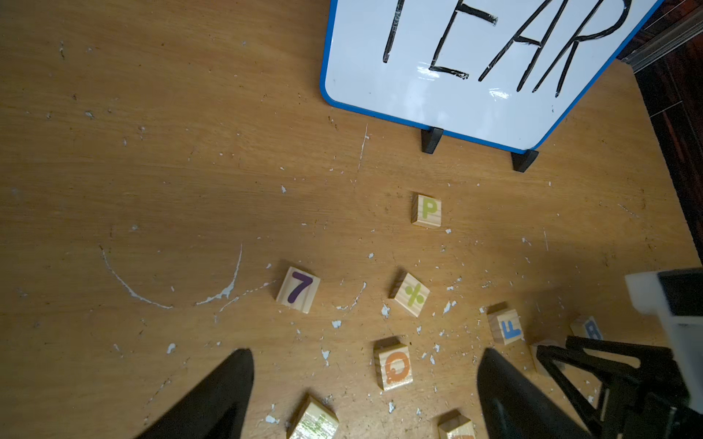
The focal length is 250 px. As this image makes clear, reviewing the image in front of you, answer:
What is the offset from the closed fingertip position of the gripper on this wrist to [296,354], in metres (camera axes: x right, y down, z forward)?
(-0.052, 0.058, 0.116)

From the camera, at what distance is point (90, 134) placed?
0.203 metres

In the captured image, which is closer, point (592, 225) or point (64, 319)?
point (64, 319)

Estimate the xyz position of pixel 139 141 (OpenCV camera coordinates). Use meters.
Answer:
(-0.189, -0.064, 0.214)

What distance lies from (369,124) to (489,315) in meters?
0.250

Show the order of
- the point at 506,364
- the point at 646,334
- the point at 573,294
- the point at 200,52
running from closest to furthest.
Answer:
1. the point at 506,364
2. the point at 200,52
3. the point at 573,294
4. the point at 646,334

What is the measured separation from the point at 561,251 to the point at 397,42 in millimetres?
342

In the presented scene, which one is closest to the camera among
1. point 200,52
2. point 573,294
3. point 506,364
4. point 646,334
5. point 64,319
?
point 506,364

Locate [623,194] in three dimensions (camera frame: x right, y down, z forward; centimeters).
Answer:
(48.3, -4.4, 44.3)

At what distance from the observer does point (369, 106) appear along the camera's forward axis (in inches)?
10.76

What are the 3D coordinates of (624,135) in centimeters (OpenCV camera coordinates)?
(54.3, -16.1, 49.7)

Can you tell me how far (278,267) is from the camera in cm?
22.4

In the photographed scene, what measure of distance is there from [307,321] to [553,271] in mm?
333

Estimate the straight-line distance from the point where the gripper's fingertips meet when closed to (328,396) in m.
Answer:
0.150

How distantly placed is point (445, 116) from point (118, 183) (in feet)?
1.066

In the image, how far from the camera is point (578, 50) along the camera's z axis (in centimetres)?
25.7

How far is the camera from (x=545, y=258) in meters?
0.336

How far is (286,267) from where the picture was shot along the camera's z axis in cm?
22.6

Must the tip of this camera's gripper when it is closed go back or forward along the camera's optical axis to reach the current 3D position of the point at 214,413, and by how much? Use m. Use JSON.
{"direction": "back", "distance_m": 0.023}

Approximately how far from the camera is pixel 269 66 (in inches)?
10.72

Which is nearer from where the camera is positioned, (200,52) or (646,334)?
(200,52)

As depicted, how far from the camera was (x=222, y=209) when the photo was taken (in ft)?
0.725

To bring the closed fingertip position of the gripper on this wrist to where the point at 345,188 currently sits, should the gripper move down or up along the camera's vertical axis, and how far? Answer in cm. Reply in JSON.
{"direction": "up", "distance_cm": 8.2}

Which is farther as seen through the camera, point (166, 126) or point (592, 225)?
point (592, 225)

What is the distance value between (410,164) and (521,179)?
0.184m

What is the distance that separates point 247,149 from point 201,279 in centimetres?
12.0

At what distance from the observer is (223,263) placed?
0.691 ft
